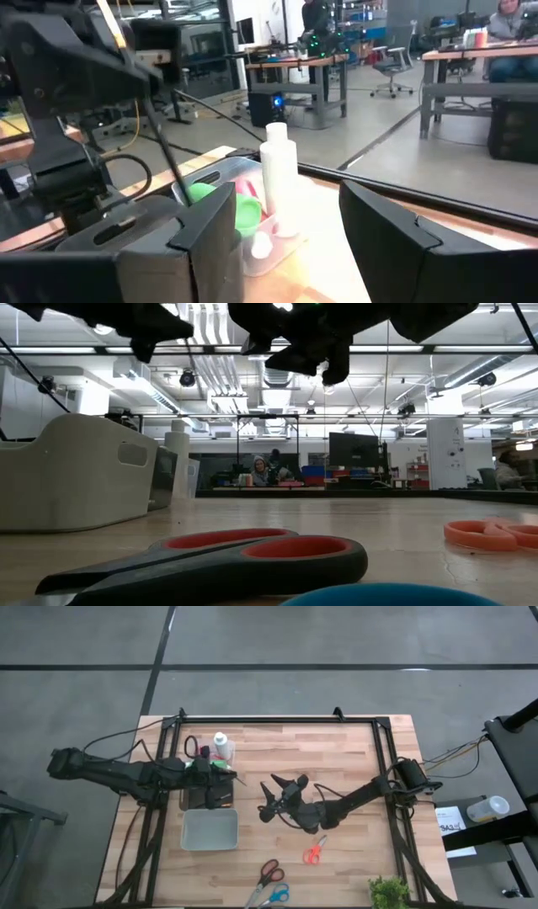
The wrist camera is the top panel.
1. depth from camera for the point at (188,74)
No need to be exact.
approx. 499 cm
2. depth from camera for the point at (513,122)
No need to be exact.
approx. 209 cm
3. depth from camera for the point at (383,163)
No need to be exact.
approx. 242 cm
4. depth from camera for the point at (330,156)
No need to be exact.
approx. 268 cm
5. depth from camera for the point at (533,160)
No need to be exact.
approx. 209 cm
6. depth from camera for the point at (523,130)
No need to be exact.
approx. 207 cm
